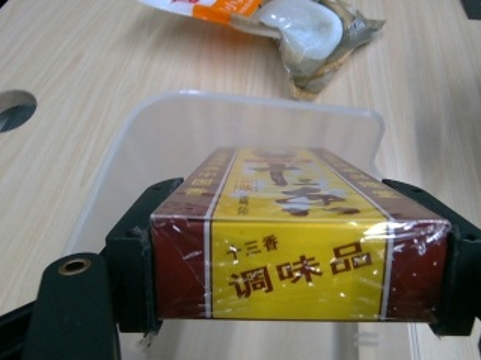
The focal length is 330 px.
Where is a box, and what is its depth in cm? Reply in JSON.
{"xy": [291, 241], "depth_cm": 6.6}
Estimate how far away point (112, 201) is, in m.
0.145
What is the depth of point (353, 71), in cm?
31.2
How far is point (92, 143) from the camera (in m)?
0.262
